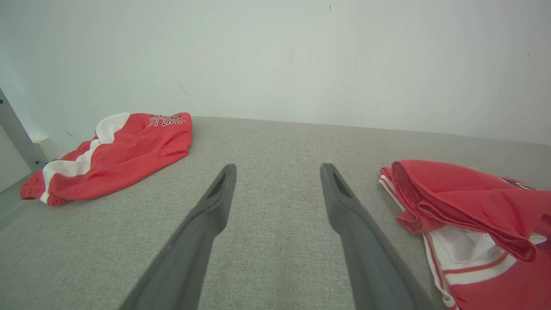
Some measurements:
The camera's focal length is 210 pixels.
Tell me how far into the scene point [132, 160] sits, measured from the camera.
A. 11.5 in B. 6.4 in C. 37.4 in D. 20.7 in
A. 11.5 in
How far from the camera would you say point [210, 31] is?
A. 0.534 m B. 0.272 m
A. 0.534 m
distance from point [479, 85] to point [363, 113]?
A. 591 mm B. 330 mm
B. 330 mm
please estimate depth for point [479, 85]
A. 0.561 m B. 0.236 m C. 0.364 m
A. 0.561 m
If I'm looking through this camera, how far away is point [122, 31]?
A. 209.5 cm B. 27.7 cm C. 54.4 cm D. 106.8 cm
C. 54.4 cm
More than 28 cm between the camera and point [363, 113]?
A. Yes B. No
A. Yes
